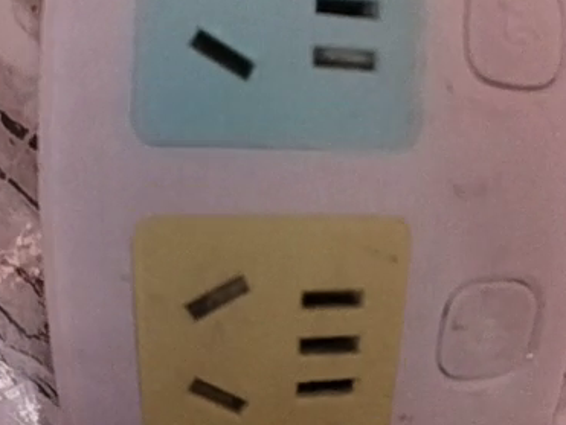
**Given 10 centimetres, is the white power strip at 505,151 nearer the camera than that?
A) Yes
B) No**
A

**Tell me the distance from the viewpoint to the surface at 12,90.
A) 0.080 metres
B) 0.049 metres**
A

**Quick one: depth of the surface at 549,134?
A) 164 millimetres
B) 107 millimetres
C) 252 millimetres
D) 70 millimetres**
D

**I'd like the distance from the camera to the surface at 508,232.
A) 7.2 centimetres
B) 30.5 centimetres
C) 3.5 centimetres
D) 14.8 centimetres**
A

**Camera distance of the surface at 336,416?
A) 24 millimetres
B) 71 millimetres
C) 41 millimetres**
B

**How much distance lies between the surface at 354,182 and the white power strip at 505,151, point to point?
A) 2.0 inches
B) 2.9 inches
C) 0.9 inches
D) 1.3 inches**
C

